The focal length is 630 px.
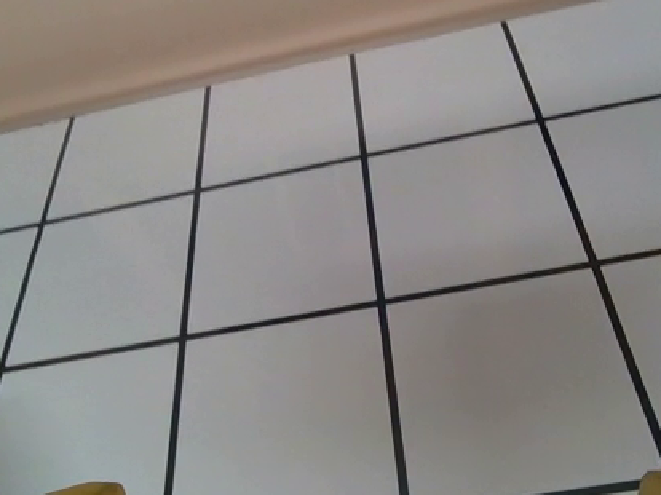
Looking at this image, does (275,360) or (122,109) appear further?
(122,109)

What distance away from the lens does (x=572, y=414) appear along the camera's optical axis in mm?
244

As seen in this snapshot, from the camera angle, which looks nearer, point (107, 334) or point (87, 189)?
point (107, 334)

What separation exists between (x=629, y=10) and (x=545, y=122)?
11.0 cm

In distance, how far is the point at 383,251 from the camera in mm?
317

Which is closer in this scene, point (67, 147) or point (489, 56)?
point (489, 56)

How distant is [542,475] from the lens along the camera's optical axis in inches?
9.17

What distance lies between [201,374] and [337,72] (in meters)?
0.218

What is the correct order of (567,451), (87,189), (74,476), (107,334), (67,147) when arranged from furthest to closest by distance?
(67,147) → (87,189) → (107,334) → (74,476) → (567,451)

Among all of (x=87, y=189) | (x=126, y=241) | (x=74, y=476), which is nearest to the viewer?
(x=74, y=476)

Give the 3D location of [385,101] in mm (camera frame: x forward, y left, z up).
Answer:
(386, -34, 88)

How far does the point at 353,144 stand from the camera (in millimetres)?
370

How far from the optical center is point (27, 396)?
0.314m

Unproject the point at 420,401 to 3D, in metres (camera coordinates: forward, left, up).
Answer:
(0.264, -0.038, -0.065)

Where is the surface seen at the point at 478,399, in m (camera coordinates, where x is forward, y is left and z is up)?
(0.257, -0.062, -0.064)

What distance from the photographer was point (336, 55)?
42.6 centimetres

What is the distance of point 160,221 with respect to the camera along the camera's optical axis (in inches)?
14.48

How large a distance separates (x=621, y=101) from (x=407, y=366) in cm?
19.5

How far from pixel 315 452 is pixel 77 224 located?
21.3cm

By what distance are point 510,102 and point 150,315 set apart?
0.230 metres

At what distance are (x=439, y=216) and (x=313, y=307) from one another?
80mm

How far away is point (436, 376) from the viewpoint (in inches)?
10.59

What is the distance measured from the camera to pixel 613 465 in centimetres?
22.9
